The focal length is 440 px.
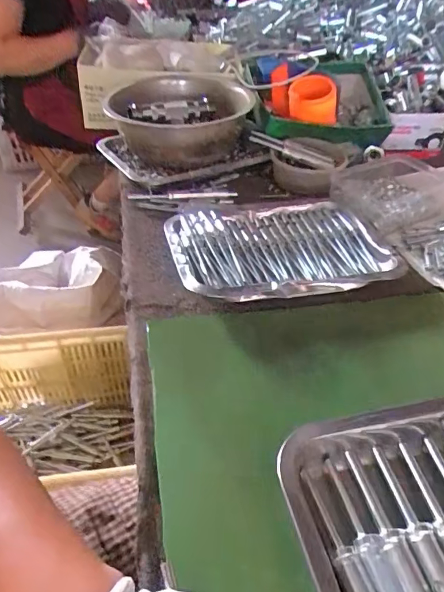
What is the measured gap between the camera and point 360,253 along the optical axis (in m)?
0.553

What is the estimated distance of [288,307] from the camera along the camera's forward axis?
477 millimetres

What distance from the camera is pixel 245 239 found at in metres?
0.553

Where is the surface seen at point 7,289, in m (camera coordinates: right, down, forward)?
(-0.444, -0.013, 0.921)

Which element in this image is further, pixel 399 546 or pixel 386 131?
pixel 386 131

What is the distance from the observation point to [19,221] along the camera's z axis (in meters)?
1.428

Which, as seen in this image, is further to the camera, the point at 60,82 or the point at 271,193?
the point at 60,82

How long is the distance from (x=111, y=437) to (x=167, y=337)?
1.929ft

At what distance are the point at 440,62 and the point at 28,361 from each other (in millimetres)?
1001

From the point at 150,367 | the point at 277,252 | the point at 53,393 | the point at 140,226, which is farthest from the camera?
the point at 53,393

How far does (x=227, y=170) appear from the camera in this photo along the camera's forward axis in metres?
0.669

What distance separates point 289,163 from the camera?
2.215ft

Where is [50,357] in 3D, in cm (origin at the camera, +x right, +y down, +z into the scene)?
(-34.2, 12.3, 88.8)

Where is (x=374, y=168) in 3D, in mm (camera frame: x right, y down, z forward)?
(225, -187, 653)

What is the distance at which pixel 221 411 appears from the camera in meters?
0.396

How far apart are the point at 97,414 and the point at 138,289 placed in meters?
0.575

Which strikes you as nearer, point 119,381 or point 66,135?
point 119,381

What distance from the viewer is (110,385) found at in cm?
96.8

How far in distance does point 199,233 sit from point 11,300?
57.9 centimetres

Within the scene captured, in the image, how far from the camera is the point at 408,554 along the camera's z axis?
10.56 inches

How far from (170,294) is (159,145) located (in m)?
0.244

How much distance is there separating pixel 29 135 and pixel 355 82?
94.9 centimetres

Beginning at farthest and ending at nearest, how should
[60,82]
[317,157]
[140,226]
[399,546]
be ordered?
[60,82]
[317,157]
[140,226]
[399,546]
